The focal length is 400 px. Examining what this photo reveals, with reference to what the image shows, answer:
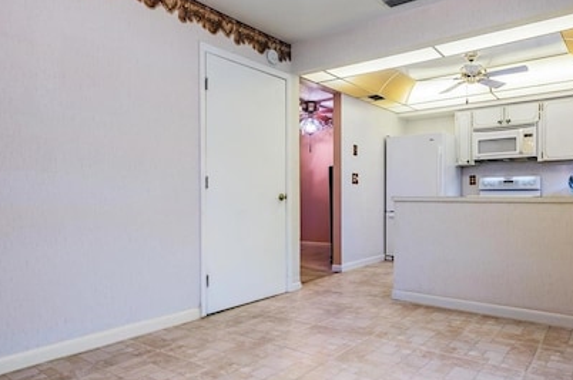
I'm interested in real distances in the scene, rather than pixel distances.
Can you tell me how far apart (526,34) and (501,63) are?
1137 mm

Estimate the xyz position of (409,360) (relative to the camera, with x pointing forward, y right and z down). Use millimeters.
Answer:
(2150, 696, 958)

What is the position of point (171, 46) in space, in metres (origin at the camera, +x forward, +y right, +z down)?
(3.11, -0.82, -1.06)

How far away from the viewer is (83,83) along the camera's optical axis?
104 inches

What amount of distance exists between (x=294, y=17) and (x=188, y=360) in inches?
109

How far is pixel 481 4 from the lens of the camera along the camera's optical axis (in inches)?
112

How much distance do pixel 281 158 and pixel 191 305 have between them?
1579 mm

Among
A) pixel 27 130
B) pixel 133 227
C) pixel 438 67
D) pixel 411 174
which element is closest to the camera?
pixel 27 130

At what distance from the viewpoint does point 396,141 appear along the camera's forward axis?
561 centimetres

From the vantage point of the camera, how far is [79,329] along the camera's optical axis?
2.56 metres

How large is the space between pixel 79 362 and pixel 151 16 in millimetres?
2297

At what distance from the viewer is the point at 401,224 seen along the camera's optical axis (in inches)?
138

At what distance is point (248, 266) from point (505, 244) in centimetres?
214

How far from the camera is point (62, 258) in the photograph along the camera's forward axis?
8.21 feet

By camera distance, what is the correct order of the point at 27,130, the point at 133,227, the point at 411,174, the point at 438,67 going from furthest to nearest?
1. the point at 411,174
2. the point at 438,67
3. the point at 133,227
4. the point at 27,130

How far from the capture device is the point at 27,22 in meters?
2.43

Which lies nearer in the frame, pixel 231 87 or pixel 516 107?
pixel 231 87

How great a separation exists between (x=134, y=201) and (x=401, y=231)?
7.09 ft

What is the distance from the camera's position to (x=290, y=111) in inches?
160

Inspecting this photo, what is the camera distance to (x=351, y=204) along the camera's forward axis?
203 inches

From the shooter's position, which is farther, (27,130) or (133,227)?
(133,227)

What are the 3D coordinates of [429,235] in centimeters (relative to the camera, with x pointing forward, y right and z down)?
(331, 124, 39)
